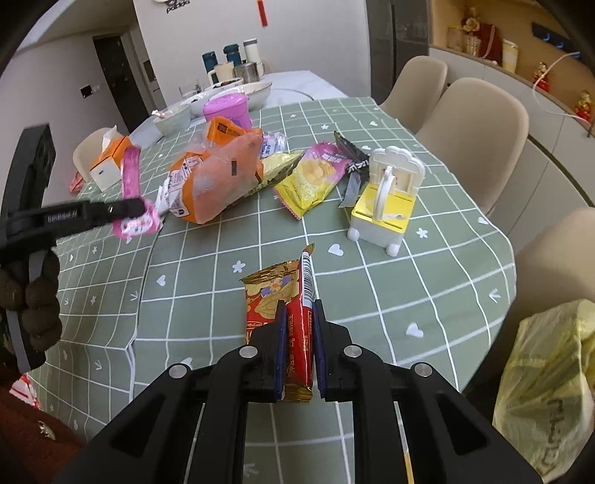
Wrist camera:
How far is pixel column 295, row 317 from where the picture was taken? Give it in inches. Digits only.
4.2

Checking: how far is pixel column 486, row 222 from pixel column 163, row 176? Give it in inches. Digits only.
21.0

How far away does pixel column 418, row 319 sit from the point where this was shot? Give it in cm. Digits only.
17.0

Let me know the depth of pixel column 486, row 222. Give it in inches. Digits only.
8.5

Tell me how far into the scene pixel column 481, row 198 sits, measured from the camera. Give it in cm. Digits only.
55.4

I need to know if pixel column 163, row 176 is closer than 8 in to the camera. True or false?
false

